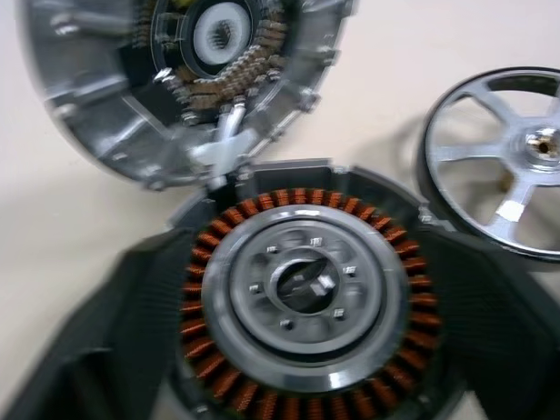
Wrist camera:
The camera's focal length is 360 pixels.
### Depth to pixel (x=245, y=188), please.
The distance from the camera to pixel (x=245, y=188) is 129 millimeters.

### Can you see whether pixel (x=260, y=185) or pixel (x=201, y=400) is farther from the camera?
Given pixel (x=260, y=185) and pixel (x=201, y=400), the farther one from the lens is pixel (x=260, y=185).

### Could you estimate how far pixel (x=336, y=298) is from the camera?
The distance between the lens and pixel (x=336, y=298) is 101 millimeters.

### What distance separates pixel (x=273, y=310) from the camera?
Seen from the camera, pixel (x=273, y=310) lies at a depth of 99 millimeters.

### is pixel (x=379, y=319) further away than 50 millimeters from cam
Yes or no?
yes

